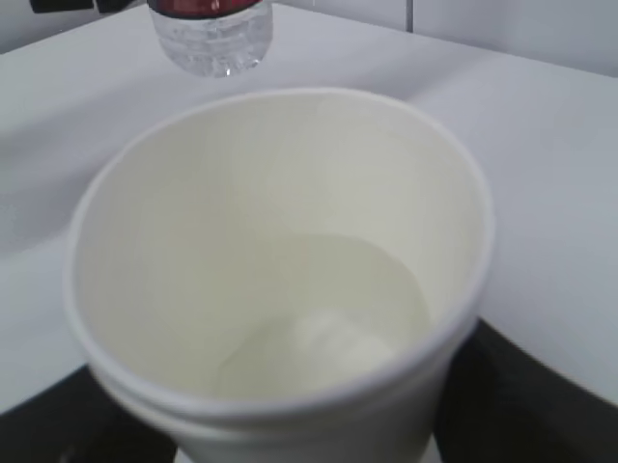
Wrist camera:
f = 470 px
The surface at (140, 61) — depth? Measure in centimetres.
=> 51.4
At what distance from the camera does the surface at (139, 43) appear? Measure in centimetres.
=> 55.9
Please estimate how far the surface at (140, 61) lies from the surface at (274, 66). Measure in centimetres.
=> 17.0
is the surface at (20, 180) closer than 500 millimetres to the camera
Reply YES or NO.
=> YES
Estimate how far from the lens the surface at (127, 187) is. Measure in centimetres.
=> 9.9
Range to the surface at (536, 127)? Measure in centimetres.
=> 29.4
